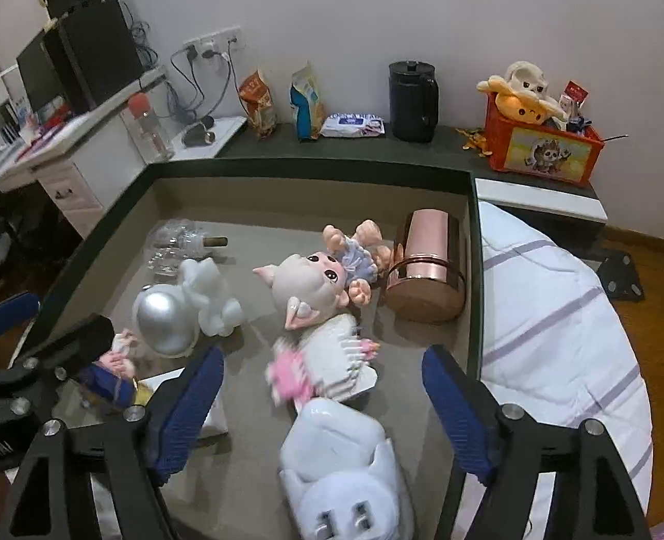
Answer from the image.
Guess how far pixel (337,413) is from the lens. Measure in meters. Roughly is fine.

0.14 m

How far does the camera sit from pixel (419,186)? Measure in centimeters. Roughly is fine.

21 cm

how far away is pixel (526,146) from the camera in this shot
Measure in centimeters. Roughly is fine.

68 cm

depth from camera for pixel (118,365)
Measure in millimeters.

163 mm

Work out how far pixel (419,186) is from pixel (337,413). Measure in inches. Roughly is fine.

6 in

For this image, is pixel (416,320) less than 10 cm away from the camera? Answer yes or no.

No

